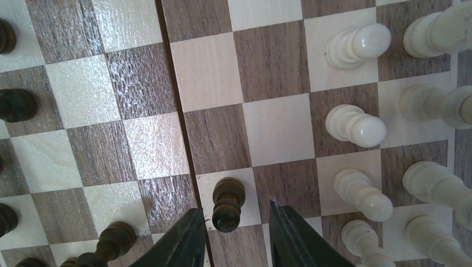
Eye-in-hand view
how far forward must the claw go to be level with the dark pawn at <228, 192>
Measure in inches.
0.5
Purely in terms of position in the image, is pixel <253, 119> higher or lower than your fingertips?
higher
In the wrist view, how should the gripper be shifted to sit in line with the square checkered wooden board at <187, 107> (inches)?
left 1.0, then up 1.4
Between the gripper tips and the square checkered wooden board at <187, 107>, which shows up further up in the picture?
the square checkered wooden board at <187, 107>
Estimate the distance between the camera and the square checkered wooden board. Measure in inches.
4.3
